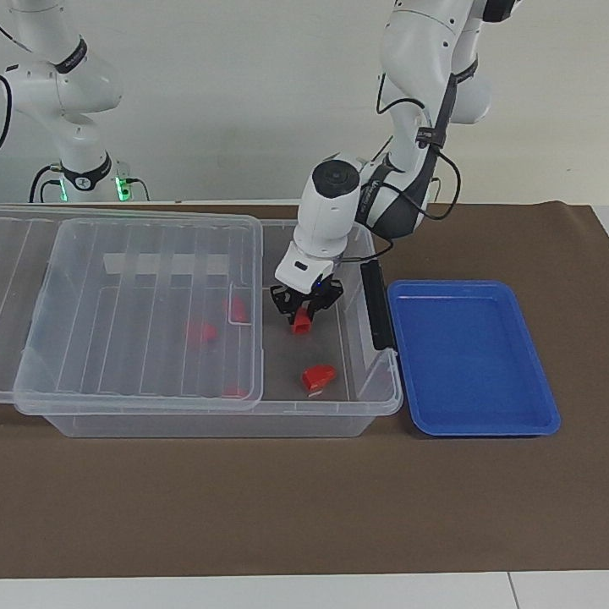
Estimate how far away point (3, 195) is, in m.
2.00
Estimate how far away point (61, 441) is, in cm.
90.0
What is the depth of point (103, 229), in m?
0.95
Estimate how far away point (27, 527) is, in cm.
81.9
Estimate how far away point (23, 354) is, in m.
0.80
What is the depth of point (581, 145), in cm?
191.4
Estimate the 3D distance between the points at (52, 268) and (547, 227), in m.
1.10
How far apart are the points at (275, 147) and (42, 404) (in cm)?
139.0
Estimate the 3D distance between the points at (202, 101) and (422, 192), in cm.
112.9
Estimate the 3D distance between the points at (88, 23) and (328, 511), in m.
1.45
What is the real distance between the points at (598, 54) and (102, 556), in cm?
195.5
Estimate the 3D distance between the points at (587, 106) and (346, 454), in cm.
162.5
